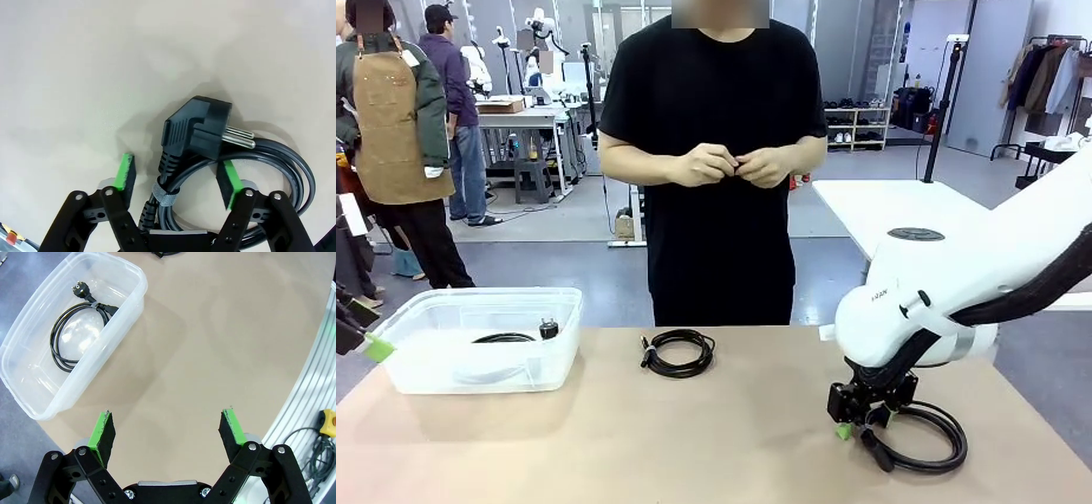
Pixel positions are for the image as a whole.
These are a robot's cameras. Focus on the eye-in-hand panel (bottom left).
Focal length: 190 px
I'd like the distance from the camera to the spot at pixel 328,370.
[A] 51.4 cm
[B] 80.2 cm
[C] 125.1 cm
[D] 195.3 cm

A

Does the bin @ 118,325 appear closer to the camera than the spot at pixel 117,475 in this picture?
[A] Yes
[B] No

A

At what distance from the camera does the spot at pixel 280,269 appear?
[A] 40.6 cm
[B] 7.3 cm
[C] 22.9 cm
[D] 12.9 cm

A

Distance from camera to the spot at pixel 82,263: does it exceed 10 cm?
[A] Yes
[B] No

A

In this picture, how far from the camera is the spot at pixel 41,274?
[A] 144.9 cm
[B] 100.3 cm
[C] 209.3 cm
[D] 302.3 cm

A

